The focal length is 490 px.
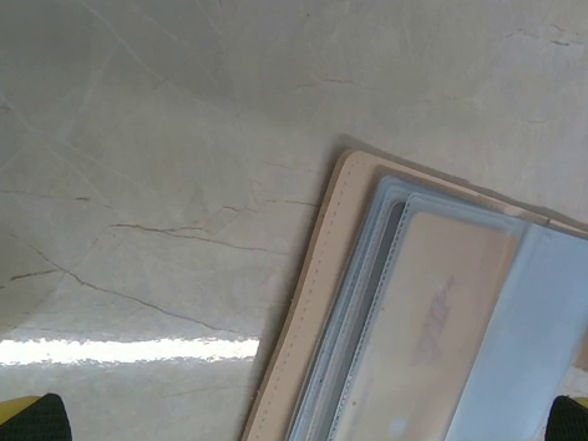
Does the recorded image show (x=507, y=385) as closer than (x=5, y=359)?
No

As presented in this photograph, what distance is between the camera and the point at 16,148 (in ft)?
0.34

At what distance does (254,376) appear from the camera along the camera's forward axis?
0.15 m

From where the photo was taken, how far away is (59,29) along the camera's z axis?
0.328 feet

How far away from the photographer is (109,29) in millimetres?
104

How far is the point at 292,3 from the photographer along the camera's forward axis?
12.1 centimetres

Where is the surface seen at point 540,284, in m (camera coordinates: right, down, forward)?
(0.097, 0.025, 0.190)

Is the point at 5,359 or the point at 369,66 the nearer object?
the point at 5,359

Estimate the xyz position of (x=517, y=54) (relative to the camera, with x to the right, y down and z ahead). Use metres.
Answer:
(0.074, -0.055, 0.161)

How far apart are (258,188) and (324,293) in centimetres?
3.8

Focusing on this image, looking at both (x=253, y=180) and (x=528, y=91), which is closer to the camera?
(x=253, y=180)

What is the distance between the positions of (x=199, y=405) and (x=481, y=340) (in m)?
0.11

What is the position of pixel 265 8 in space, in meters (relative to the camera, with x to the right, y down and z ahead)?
(-0.007, -0.051, 0.118)

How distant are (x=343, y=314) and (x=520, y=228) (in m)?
0.08

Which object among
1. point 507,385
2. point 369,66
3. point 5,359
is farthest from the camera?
point 507,385

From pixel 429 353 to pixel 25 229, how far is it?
0.13 meters

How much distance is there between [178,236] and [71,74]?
0.144 ft

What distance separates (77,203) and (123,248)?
0.01 meters

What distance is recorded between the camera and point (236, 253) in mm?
133

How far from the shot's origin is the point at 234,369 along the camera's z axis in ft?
0.47

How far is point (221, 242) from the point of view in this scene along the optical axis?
0.13 metres

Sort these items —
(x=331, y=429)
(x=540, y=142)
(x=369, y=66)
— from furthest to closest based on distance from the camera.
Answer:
(x=540, y=142), (x=331, y=429), (x=369, y=66)

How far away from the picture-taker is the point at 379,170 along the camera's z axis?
144mm
